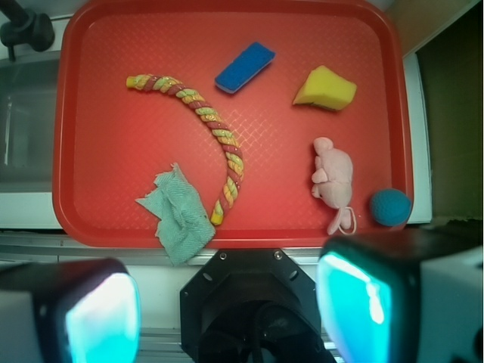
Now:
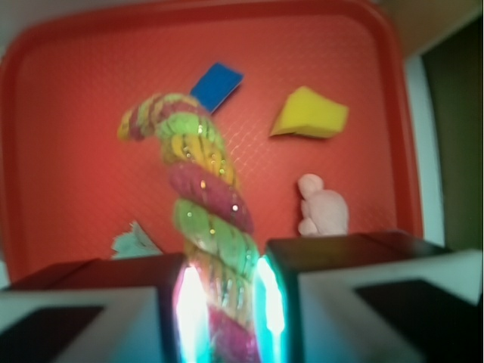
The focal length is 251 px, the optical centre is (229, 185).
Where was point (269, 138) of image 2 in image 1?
[292, 106]
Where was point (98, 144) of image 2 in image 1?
[150, 97]
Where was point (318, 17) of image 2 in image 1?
[336, 18]
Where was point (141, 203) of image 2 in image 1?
[182, 149]
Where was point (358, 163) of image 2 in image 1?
[362, 134]
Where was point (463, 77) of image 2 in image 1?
[449, 70]
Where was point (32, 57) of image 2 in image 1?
[98, 22]
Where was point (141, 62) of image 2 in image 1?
[192, 37]
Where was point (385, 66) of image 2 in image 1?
[387, 60]
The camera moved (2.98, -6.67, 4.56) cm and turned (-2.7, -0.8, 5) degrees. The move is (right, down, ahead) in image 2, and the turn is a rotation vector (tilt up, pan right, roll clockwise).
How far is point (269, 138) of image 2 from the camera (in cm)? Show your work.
Same point in image 1: (292, 106)
Lens distortion: small
With the camera's turn undone = (292, 106) rotated by (2.7, 0.8, -5) degrees = (289, 87)
Disparity in y = 87 - 138 = -51 px
Pixels from centre = 87 - 185 = -98 px
Depth = (focal length * move down - pixels from centre * move ahead) / disparity = (251 * (-6.67) - (-98) * 4.56) / (-51) = (-1674.17 - (-446.88)) / (-51) = -1227.29 / (-51) = 24.1 cm
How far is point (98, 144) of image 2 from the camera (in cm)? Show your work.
Same point in image 1: (150, 97)
Lens distortion: small
With the camera's turn undone = (150, 97) rotated by (2.7, 0.8, -5) degrees = (145, 91)
Disparity in y = 91 - 144 = -53 px
Pixels from centre = 91 - 185 = -94 px
Depth = (focal length * move down - pixels from centre * move ahead) / disparity = (251 * (-6.67) - (-94) * 4.56) / (-53) = (-1674.17 - (-428.64)) / (-53) = -1245.53 / (-53) = 23.5 cm
